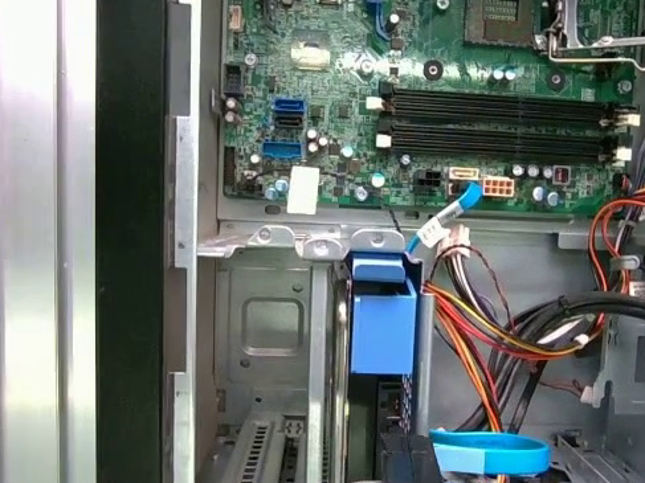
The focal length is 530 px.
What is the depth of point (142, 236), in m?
0.148
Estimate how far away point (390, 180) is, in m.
0.308
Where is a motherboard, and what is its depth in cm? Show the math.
Pixel: (390, 69)
Edges: (223, 69), (633, 73)
Size in the image = √((633 - 223)² + (73 - 69)²) = 410 px
Actual size ≈ 24.2 cm
Distance from the camera = focal length × actual size / size in the image = 530 × 24.2 / 410 = 31.3 cm
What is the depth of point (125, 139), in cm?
14.5
